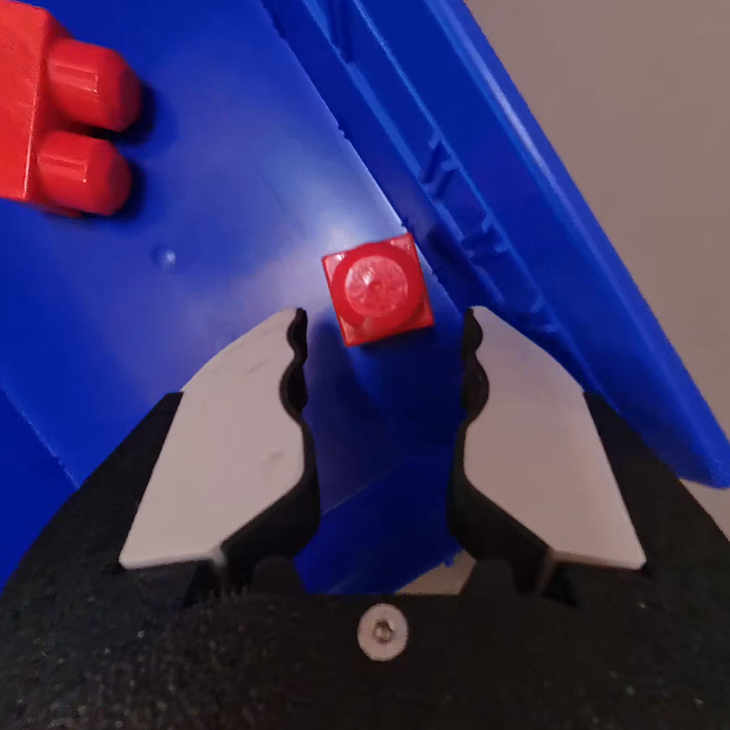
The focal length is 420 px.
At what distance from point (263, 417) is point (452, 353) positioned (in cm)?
11.0

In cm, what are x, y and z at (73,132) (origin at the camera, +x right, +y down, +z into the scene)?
(-11.0, -8.9, 16.1)

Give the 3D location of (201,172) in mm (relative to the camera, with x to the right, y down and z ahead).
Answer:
(-66, -80, 173)

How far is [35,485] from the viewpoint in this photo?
18.1cm

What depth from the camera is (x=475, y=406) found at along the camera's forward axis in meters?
0.100

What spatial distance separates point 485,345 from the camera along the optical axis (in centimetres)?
10.4

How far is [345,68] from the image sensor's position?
0.122m

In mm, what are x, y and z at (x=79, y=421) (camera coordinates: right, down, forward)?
(-123, 24, 191)

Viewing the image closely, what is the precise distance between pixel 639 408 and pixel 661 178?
13.0cm

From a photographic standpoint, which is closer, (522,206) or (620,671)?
(620,671)

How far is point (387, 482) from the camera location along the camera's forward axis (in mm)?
184

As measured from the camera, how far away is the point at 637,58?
15.7 centimetres

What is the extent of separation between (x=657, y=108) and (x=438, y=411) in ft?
0.504

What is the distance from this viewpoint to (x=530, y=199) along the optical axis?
79 millimetres

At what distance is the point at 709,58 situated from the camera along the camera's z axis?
0.155 metres

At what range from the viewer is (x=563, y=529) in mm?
64

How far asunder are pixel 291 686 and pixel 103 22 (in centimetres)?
23.1

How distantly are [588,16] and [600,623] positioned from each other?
0.692 feet

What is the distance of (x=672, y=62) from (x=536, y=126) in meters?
0.150
